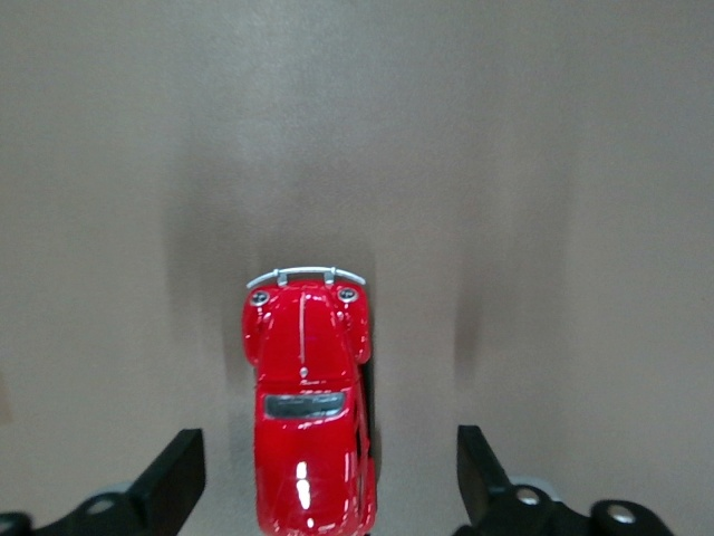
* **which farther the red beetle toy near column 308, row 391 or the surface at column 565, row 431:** the surface at column 565, row 431
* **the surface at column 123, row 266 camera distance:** 164mm
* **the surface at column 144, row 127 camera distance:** 157mm
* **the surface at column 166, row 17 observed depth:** 152mm
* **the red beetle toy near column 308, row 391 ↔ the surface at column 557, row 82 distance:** 142mm
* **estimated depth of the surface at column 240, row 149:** 159mm
